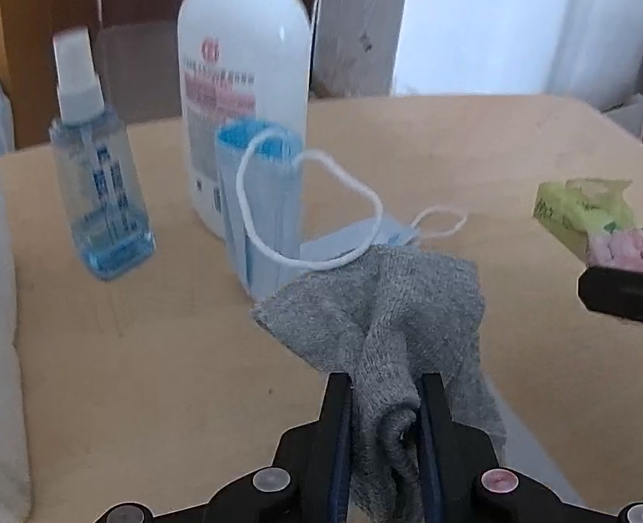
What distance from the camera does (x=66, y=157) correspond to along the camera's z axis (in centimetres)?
20.5

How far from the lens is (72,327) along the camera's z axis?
22.0 cm

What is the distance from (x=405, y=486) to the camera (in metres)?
0.107

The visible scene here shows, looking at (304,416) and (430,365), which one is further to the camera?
(304,416)

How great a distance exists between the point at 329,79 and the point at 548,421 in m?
2.104

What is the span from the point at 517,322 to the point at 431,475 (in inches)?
6.92

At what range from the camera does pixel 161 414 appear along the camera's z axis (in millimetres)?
190

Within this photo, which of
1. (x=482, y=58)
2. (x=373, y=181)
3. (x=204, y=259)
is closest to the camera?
(x=204, y=259)

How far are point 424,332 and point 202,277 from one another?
0.158 metres

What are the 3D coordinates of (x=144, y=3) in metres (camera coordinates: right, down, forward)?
(-1.457, -2.008, 3.217)

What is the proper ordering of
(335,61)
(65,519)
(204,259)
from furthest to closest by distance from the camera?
(335,61)
(204,259)
(65,519)

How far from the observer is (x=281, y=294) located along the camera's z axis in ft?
0.455

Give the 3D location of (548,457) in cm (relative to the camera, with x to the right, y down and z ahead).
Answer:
(9.5, 8.5, 17.7)

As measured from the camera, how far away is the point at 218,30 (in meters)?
0.189

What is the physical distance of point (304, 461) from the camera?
88 mm

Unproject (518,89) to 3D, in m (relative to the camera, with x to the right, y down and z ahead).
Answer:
(0.789, -0.710, 1.748)

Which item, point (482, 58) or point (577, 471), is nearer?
point (577, 471)

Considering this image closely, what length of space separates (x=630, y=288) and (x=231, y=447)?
0.166 metres

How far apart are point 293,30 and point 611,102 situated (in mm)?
2371

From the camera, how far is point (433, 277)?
0.135m

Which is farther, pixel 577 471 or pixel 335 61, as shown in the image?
pixel 335 61

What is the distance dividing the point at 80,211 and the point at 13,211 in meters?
0.115

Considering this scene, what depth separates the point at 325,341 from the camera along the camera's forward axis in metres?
0.128
